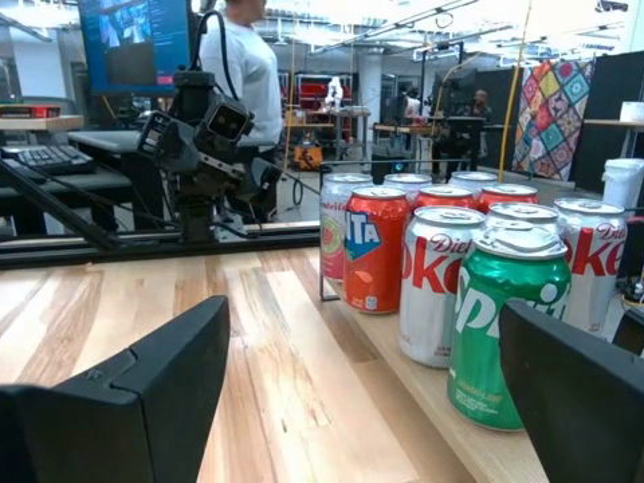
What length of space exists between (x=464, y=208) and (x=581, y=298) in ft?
0.402

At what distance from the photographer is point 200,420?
8.4 cm

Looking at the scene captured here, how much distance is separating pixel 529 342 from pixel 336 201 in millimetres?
391

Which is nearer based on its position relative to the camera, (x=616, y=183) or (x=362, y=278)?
(x=362, y=278)

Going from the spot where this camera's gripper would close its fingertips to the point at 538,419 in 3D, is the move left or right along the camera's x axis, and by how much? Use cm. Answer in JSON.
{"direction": "right", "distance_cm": 3.3}

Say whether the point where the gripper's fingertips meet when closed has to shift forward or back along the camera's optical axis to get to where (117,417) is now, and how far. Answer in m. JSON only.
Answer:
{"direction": "back", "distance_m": 0.052}

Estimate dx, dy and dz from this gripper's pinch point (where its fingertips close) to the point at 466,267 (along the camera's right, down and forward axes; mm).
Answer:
(84, -2, 178)

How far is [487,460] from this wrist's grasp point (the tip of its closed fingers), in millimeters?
218

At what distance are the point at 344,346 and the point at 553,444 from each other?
1.299 feet

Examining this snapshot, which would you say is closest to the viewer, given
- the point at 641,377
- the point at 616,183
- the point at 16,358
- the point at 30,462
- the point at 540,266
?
the point at 30,462

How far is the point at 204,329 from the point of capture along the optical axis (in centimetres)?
8.5

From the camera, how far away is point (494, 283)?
263mm

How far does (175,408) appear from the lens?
0.238ft

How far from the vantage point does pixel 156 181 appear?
4.185 feet

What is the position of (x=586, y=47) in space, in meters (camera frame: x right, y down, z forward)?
(2.949, -2.159, 4.708)

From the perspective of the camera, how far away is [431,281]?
33.5 cm

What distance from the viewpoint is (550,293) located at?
257mm

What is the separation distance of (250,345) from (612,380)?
0.426m

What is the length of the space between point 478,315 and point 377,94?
510.0 cm

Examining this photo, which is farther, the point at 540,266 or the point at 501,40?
the point at 501,40

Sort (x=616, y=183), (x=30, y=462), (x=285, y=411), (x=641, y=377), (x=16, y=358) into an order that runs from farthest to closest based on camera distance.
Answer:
1. (x=616, y=183)
2. (x=16, y=358)
3. (x=285, y=411)
4. (x=641, y=377)
5. (x=30, y=462)

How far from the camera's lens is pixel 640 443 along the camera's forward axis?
0.203 ft

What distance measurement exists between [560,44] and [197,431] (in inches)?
230.14

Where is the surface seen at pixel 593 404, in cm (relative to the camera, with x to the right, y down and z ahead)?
(4.6, 2.8, 7.1)

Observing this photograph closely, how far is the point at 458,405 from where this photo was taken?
305mm

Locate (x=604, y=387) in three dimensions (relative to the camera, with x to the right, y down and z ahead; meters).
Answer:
(0.046, 0.024, 0.069)

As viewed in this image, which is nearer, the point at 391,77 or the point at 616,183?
the point at 616,183
